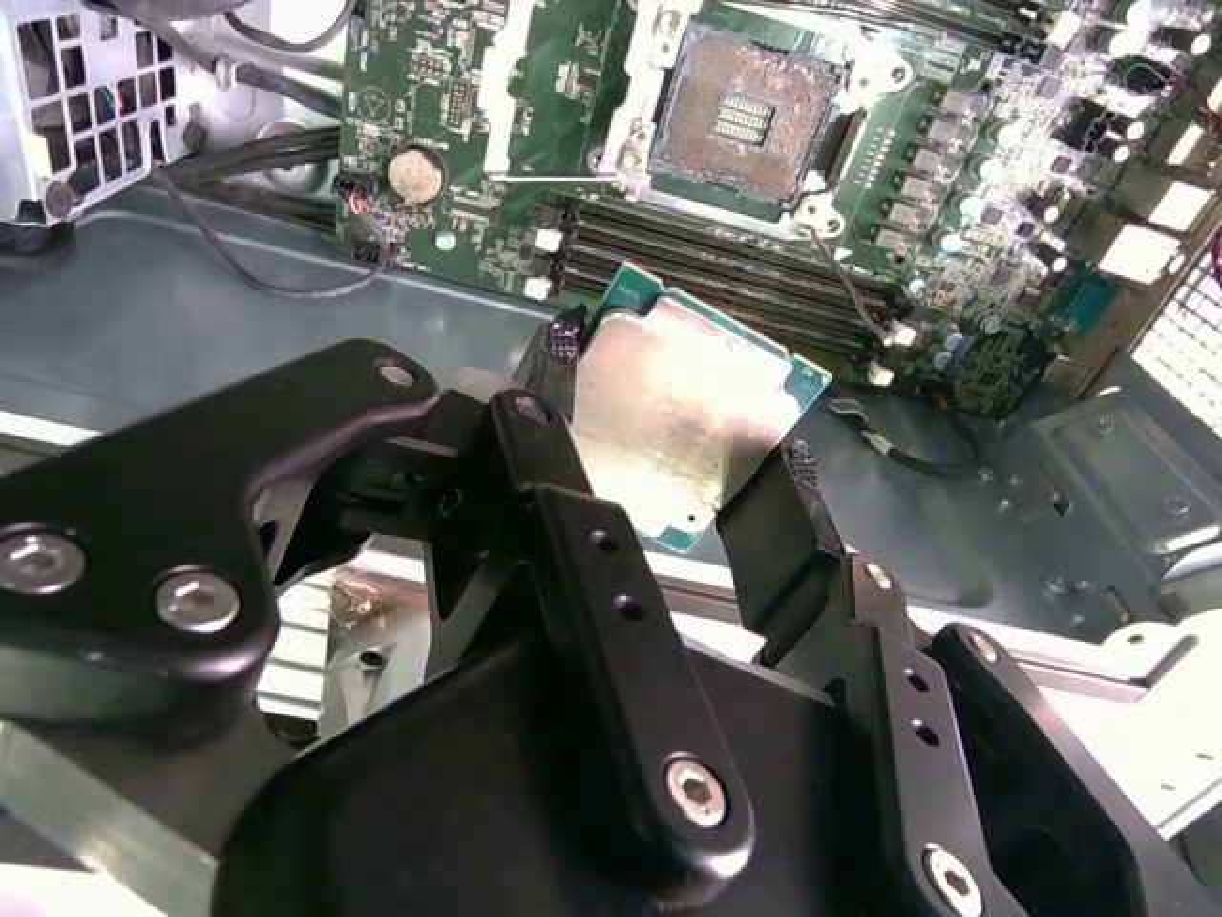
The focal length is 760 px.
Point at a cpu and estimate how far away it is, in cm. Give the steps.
Position in the image: (680, 430)
Edge pixels: (577, 365), (757, 466)
Apparent size = √((757 - 577)² + (466 - 365)²) = 206 px
Actual size ≈ 4.2 cm
Depth = focal length · actual size / apparent size = 760 · 4.2 / 206 = 15.5 cm
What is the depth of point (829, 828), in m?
0.076
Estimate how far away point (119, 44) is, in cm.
24.0
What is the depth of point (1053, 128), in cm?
27.2
